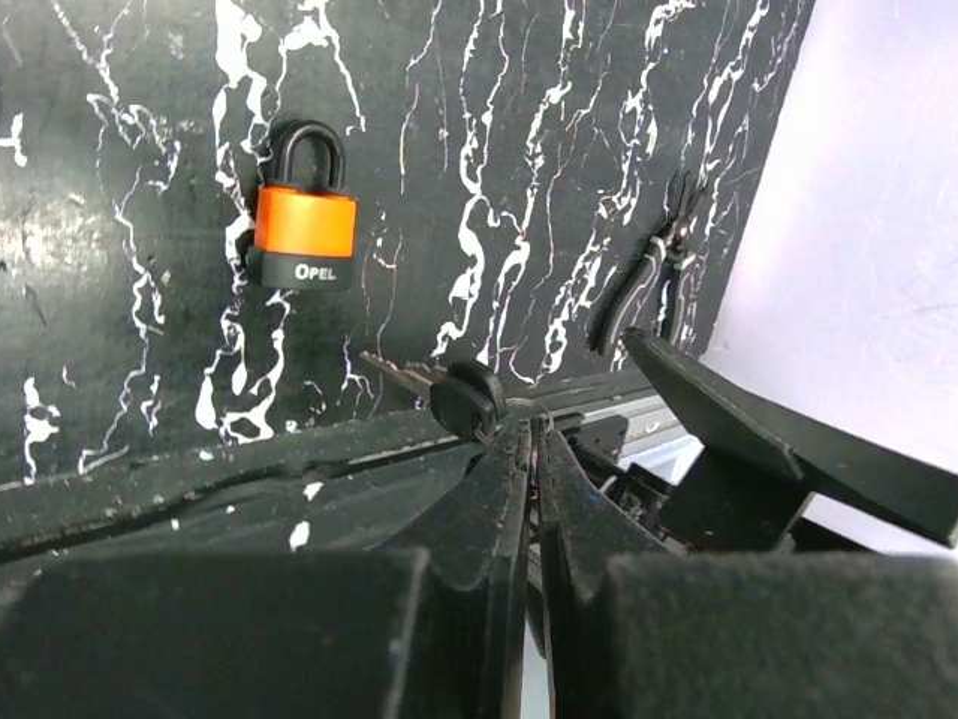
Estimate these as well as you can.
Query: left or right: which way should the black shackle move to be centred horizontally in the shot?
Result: Right
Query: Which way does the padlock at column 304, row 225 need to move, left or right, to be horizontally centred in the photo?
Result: Right
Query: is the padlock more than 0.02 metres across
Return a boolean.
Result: True
